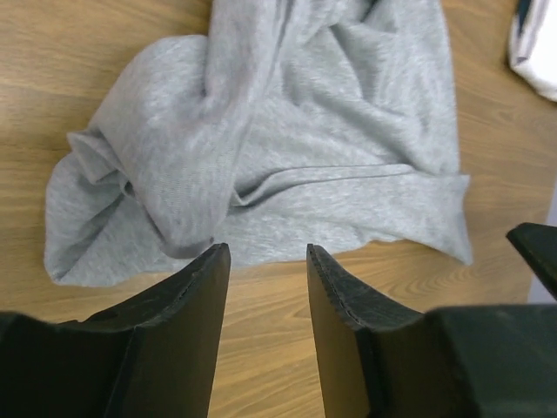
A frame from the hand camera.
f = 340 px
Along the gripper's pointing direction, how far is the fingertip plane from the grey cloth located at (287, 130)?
0.094m
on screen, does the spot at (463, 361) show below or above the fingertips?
below
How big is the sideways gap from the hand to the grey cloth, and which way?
right 0.010m
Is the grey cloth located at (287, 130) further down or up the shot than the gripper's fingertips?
up
